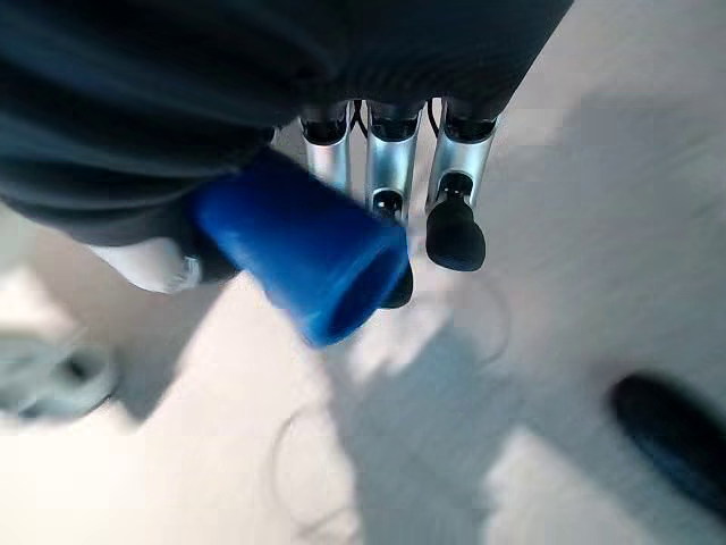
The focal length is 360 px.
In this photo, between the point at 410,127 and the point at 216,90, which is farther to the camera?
the point at 410,127

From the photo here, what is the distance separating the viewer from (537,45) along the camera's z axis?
0.253 feet

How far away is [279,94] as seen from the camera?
62 mm

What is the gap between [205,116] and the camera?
0.201 ft

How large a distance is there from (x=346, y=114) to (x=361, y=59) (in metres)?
0.065

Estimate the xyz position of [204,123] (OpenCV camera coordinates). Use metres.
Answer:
(-0.025, -0.029, 0.063)

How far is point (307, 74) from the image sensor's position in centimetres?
6.1

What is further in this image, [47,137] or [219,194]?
[219,194]

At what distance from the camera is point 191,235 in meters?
0.096

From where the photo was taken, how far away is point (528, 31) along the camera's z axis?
0.227ft

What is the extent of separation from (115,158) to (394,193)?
107mm

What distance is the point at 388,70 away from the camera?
71 millimetres

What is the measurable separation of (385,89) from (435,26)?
1.5 centimetres

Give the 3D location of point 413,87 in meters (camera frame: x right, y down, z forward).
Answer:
(0.015, -0.043, 0.077)

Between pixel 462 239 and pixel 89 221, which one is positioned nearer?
pixel 89 221

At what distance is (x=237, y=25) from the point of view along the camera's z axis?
4.9 centimetres

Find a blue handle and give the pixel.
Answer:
(303,259)
